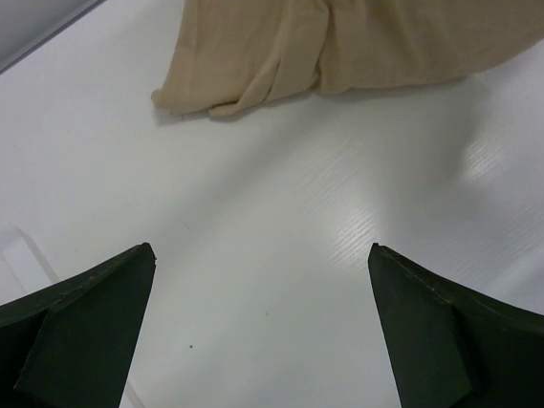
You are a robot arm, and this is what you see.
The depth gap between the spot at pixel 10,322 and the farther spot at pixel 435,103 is 34.9 cm.
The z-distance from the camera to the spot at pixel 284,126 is 44.4 cm.
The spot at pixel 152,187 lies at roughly 44.8 cm from the camera.
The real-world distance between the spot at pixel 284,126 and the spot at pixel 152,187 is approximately 17.3 cm.
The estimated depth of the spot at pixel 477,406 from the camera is 7.2 cm.
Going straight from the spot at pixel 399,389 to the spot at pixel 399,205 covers 30.7 cm.
